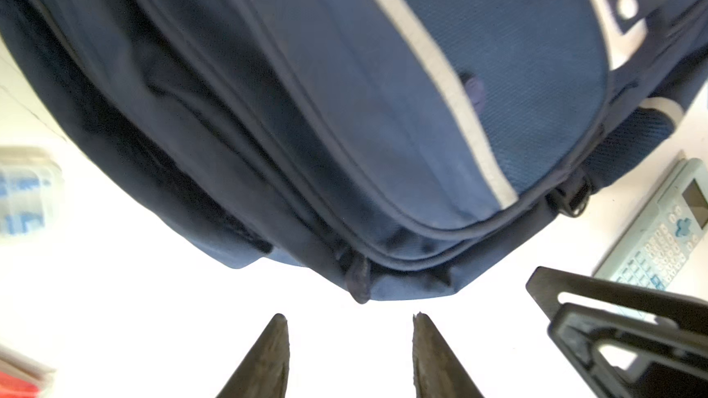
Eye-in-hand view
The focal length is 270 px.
**How much left-right adjustment before the fingers are lined up with the grey calculator at (667, 221), in cm?**
right: 33.3

**if the hand moves 7.3 cm straight ahead, does it still fall short of the grey calculator at (667, 221)
True or false?**
true

